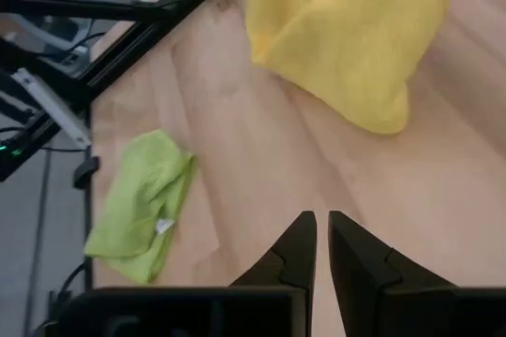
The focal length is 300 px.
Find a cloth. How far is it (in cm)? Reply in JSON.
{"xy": [128, 240], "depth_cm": 33.7}
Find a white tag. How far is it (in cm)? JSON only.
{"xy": [164, 223], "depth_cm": 33.9}
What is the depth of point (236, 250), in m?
0.297
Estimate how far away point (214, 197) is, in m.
0.335
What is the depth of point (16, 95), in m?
0.506
